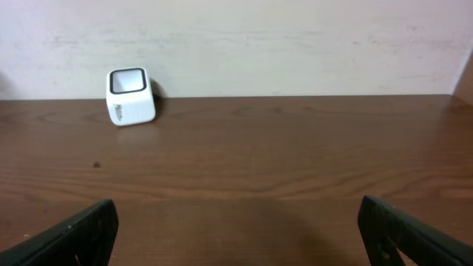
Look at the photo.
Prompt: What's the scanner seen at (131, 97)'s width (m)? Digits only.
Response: 0.085

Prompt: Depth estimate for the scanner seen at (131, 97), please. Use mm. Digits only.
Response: 475

